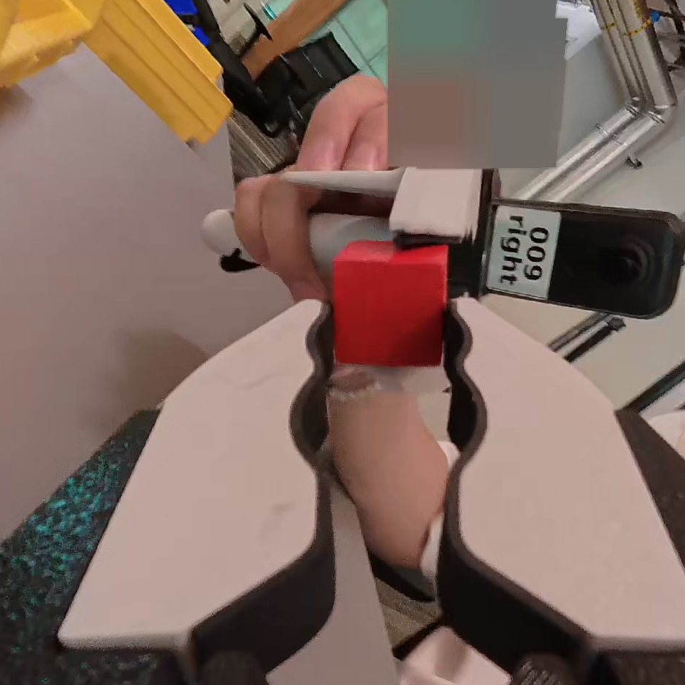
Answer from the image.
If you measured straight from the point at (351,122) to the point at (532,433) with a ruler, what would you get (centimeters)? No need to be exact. 17 cm
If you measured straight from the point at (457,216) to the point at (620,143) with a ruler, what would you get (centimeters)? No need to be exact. 429 cm
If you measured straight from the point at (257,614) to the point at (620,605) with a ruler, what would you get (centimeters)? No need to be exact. 4 cm
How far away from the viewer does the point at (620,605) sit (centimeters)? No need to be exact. 6 cm
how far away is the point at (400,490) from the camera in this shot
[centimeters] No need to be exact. 42 cm
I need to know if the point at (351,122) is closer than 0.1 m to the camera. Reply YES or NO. NO
